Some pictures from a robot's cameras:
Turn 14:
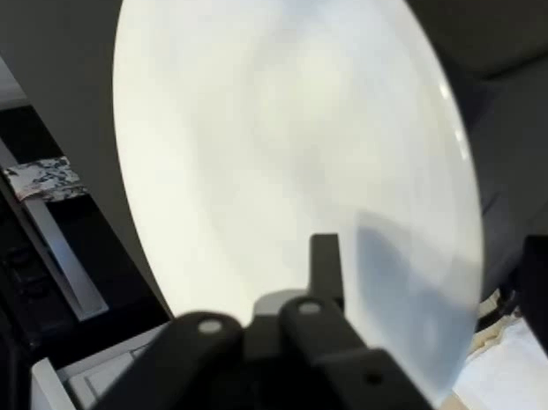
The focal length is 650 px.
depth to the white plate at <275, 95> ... 18 cm
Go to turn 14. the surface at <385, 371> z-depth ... 10 cm
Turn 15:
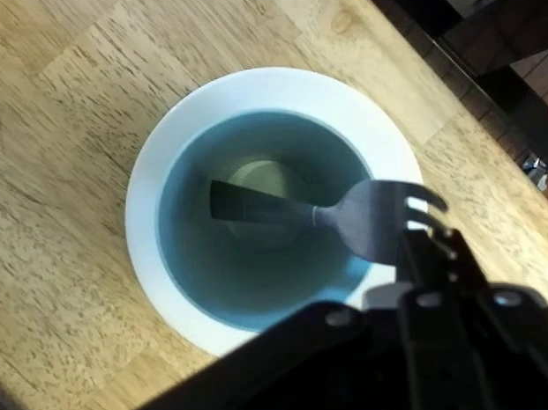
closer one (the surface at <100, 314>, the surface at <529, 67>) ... the surface at <100, 314>
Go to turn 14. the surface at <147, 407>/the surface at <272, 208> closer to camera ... the surface at <147, 407>
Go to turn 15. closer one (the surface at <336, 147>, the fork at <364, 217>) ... the fork at <364, 217>
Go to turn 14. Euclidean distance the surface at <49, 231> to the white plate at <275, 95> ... 148 cm
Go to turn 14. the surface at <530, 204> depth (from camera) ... 26 cm
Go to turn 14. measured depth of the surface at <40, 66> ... 35 cm
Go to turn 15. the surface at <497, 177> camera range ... 39 cm
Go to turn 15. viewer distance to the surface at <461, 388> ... 9 cm
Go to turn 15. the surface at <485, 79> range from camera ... 117 cm
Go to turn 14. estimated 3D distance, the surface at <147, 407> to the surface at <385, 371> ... 4 cm
